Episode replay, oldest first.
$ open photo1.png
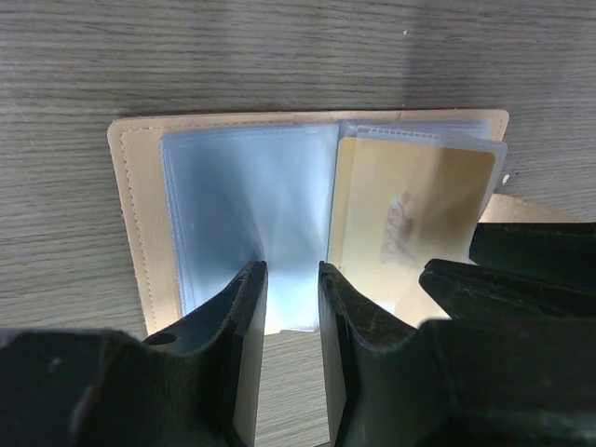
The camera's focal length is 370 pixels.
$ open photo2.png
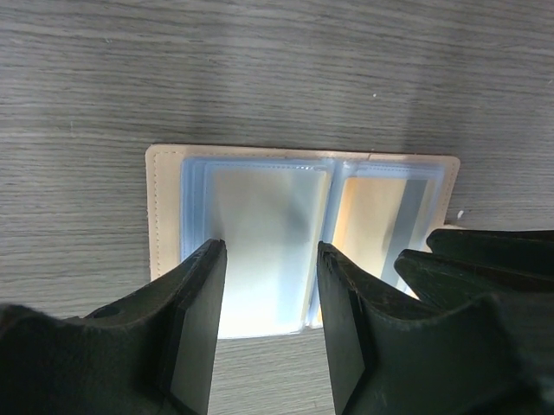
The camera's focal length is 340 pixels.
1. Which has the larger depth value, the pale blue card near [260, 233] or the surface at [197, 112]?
pale blue card near [260, 233]
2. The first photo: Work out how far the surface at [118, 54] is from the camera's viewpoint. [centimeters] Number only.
10.4
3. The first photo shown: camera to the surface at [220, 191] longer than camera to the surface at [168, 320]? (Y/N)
N
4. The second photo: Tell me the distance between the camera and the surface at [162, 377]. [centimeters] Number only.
6.7
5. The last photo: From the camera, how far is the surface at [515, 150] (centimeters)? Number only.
19.3
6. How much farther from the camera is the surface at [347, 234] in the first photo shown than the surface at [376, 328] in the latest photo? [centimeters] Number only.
9.2
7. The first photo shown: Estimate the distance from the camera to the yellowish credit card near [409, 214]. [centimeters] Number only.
15.8
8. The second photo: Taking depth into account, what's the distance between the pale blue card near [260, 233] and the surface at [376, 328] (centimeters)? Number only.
10.4
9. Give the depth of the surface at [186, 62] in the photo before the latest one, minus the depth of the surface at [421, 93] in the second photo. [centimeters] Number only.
-5.2
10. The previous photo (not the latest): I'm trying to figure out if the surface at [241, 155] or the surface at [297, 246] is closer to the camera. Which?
surface at [241, 155]
